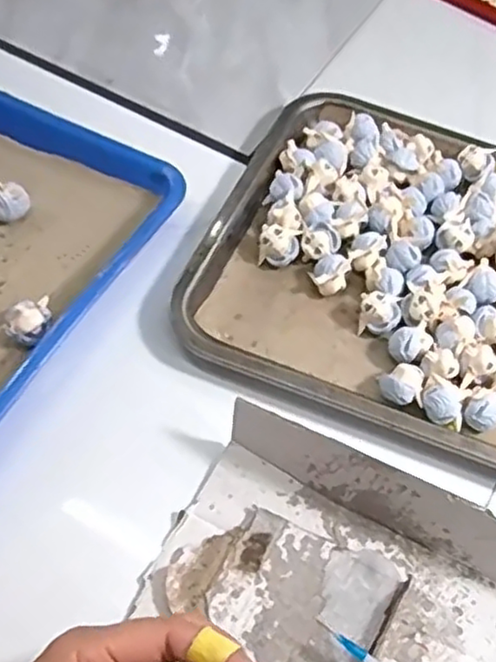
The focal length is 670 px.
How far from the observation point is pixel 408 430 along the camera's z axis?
1.252ft

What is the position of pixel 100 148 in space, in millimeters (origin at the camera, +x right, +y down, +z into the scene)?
(-103, -128, 518)

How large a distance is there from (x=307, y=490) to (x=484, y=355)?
0.446 feet

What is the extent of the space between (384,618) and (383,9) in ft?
1.732

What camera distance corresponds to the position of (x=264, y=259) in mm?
468

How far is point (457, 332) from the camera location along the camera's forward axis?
1.345 feet

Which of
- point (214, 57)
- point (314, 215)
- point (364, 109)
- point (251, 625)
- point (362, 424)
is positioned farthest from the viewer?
point (214, 57)

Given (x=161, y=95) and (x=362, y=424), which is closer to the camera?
(x=362, y=424)

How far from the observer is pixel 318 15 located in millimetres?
619

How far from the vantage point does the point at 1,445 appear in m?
0.397

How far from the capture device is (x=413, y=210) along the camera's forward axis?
46.9 cm

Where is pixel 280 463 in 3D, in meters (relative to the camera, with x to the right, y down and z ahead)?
(0.019, 0.077, 0.377)

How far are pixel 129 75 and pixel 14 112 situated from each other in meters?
0.101

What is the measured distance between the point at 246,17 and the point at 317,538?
1.490 feet

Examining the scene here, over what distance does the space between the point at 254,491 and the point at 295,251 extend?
0.168 meters

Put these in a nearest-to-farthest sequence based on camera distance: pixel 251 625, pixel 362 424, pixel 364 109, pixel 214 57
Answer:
1. pixel 251 625
2. pixel 362 424
3. pixel 364 109
4. pixel 214 57

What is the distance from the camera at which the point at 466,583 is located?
13.68 inches

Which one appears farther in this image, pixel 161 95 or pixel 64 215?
pixel 161 95

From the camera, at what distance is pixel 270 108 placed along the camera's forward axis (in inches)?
22.06

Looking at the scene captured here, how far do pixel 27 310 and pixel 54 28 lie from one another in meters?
0.310

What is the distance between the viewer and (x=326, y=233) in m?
0.458

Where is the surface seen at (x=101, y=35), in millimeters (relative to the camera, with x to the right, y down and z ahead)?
(-117, -241, 607)

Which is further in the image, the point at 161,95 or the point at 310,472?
the point at 161,95
